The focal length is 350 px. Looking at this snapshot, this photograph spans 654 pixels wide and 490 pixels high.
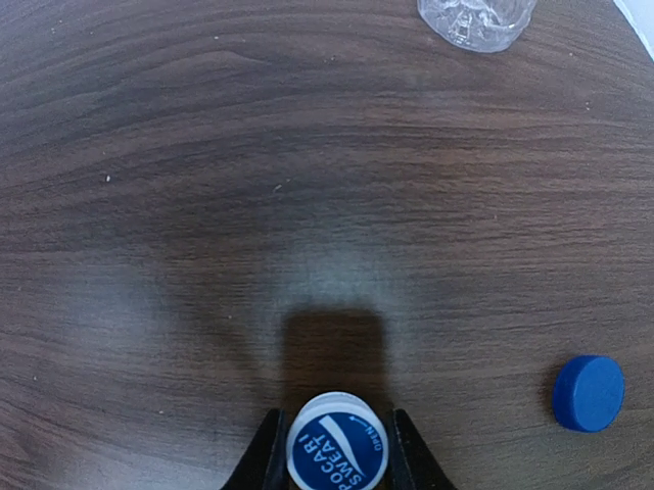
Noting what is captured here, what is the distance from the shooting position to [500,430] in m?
0.104

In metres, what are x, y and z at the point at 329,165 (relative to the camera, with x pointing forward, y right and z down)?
(0.133, -0.001, -0.030)

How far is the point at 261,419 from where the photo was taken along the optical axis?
107mm

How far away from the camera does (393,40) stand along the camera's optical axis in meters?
0.154

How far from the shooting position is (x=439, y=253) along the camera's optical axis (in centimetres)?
12.3

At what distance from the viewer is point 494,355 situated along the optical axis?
11.2 centimetres

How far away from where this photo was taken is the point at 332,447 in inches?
2.99

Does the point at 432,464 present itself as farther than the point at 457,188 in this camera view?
No

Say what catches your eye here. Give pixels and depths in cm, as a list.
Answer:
- solid dark blue cap (589, 393): 9.3 cm

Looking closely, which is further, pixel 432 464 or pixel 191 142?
pixel 191 142

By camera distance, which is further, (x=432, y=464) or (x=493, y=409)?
(x=493, y=409)

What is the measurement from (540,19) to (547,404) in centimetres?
22.4

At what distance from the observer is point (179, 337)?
0.114 metres

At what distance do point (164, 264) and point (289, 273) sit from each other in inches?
1.94

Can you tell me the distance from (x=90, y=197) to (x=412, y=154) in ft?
0.468

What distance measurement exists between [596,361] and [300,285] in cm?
11.4

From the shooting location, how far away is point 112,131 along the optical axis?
14.0 cm

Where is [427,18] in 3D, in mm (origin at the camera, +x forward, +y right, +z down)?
(151, 50, -117)
